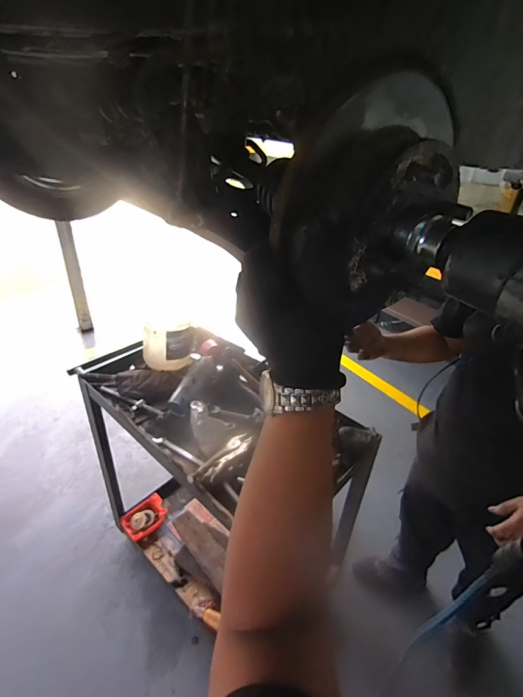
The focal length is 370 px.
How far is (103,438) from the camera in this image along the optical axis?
130.3 cm

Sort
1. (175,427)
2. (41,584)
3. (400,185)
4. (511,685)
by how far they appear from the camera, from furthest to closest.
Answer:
(41,584), (511,685), (175,427), (400,185)

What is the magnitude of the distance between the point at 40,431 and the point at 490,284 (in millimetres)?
2289

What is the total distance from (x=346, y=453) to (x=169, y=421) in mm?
492

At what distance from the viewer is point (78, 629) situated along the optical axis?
1.340m

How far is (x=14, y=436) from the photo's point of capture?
202.2 centimetres

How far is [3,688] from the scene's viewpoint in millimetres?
1217

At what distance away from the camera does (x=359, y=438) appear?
97.7 centimetres

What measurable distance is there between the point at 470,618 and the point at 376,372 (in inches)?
60.40

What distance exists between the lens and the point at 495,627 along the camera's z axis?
1.278m

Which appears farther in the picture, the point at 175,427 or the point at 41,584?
the point at 41,584

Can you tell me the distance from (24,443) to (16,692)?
3.556 ft

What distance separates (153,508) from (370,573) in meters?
0.905

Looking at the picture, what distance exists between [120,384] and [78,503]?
0.904m

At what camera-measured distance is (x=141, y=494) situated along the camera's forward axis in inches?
70.35

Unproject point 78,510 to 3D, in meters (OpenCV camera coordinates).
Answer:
(-0.821, 0.725, 1.673)

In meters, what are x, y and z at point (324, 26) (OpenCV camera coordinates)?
(0.088, -0.451, 0.524)

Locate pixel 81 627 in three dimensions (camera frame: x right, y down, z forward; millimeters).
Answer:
(-646, 1005, 1345)

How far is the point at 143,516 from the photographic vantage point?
1561 mm

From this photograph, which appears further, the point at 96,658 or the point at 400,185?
the point at 96,658

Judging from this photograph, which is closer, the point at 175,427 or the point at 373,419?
the point at 175,427

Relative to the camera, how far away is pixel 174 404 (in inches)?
40.54

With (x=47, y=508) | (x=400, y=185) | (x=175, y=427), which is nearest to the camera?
(x=400, y=185)
